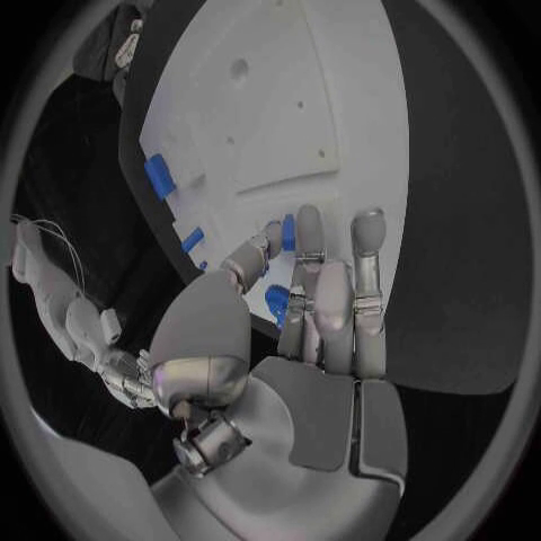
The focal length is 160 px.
<question>how far away is the spot at pixel (274,302) from the camera in this shot
a: 44 centimeters
b: 31 centimeters
c: 22 centimeters</question>
<answer>c</answer>
<question>Work out how far the spot at pixel (188,192) is from the camera's viewpoint.
a: 14 centimeters
b: 21 centimeters</question>
<answer>b</answer>
<question>what depth is the spot at pixel (339,136) at
a: 2 centimeters
b: 4 centimeters
c: 8 centimeters</question>
<answer>c</answer>
<question>Give the depth of the spot at pixel (316,138) relative to the camera.
a: 17 centimeters
b: 35 centimeters
c: 8 centimeters</question>
<answer>c</answer>
<question>Quick one: depth of the spot at pixel (284,289)?
a: 21 centimeters
b: 33 centimeters
c: 85 centimeters
d: 53 centimeters</question>
<answer>a</answer>
<question>Estimate the true distance between the spot at pixel (188,192) and the spot at pixel (339,136).
a: 6 centimeters
b: 43 centimeters
c: 11 centimeters
d: 22 centimeters</question>
<answer>d</answer>
<question>what is distance of the spot at pixel (237,222) to the camera
a: 34 centimeters
b: 5 centimeters
c: 18 centimeters
d: 10 centimeters</question>
<answer>c</answer>
